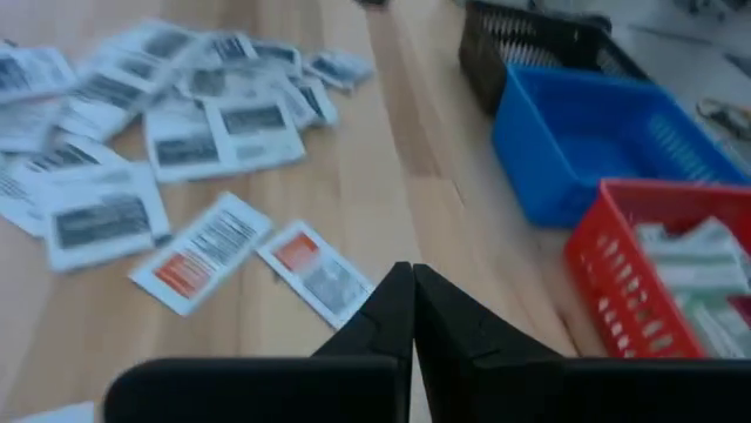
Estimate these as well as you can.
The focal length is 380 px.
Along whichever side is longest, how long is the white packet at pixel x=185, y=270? 6.3 centimeters
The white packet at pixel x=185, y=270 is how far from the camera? 18.2 centimeters
